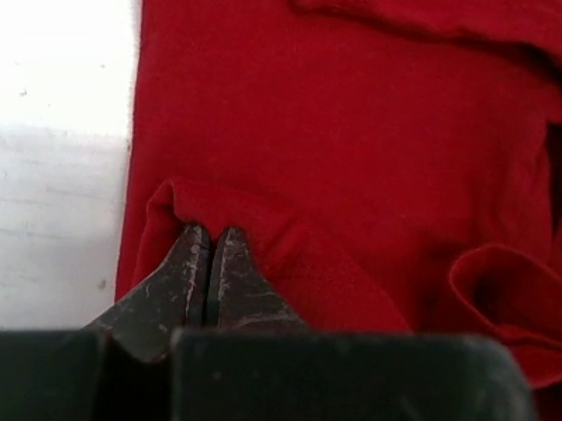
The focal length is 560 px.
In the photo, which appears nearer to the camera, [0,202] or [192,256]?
[192,256]

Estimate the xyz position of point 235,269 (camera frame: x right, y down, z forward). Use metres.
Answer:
(-0.009, 0.011, 0.109)

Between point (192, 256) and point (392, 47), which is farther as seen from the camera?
point (392, 47)

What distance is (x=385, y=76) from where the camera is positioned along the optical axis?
17.8 centimetres

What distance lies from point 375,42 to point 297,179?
2.02 inches

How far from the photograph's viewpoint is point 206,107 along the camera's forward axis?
16.5 centimetres

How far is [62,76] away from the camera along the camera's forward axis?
0.523ft

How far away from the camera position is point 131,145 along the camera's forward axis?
0.164m

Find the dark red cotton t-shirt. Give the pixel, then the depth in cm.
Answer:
(390,145), 17.7 cm

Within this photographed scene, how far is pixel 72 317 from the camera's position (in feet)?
0.531

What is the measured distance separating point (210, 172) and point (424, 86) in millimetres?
75

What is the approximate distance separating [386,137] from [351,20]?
0.039 metres

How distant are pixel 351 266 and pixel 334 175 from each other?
2.8 cm

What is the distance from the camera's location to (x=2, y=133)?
156mm

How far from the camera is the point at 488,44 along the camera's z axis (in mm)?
184

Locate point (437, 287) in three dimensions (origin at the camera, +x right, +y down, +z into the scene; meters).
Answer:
(0.048, 0.024, 0.176)

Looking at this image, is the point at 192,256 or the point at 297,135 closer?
the point at 192,256

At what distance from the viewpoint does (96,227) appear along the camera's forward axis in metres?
0.163
